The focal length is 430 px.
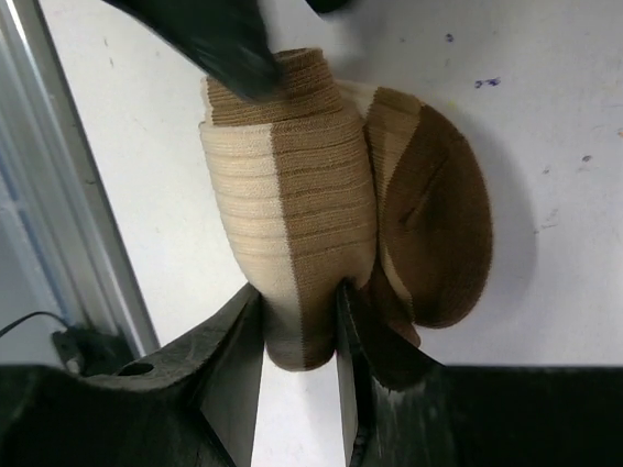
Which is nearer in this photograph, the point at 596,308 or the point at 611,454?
the point at 611,454

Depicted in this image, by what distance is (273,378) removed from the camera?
212 mm

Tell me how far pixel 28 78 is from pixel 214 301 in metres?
0.140

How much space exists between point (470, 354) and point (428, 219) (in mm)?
59

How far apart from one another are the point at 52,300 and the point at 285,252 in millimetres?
230

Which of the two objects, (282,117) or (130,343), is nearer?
(282,117)

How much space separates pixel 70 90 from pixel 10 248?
139mm

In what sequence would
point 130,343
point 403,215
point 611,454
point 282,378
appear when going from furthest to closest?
point 130,343 → point 282,378 → point 403,215 → point 611,454

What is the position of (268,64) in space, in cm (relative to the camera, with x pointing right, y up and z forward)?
(-0.8, 3.1, 7.9)

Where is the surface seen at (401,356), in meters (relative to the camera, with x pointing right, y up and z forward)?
(0.017, -0.023, 0.082)

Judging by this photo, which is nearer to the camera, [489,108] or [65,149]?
[489,108]

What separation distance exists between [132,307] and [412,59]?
0.201 meters

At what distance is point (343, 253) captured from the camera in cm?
12.5

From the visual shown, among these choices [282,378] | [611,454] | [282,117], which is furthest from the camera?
[282,378]

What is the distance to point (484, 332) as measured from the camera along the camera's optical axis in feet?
0.486

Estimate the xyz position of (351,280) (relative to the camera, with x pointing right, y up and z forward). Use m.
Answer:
(0.012, -0.014, 0.131)

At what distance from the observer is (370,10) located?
0.410ft

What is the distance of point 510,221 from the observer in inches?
5.10

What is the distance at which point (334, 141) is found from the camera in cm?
11.3

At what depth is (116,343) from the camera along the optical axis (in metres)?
0.261

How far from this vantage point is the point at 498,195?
128mm

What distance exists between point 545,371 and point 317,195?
8.7cm

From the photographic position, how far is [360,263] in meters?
0.129
